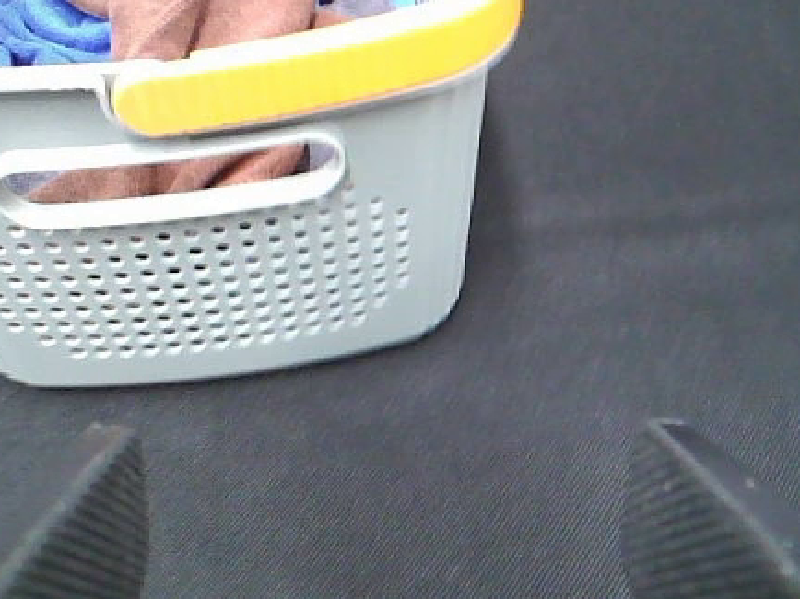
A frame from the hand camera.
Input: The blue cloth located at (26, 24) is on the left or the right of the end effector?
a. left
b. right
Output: a.
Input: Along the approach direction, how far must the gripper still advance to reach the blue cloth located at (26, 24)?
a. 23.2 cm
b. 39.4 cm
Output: b.
